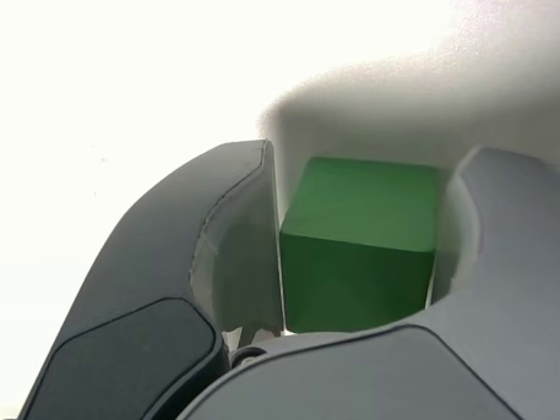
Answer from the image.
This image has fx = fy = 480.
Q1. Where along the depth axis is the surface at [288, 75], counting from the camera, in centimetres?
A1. It's roughly 14.1 centimetres from the lens.

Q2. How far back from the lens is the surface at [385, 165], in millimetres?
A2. The camera is 143 millimetres from the surface at [385, 165].

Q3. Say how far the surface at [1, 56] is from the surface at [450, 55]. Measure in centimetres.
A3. About 15.1 centimetres, straight-line.

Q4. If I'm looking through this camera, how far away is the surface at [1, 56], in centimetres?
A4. I'd estimate 16.5 centimetres.

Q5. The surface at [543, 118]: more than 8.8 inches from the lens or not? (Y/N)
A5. N

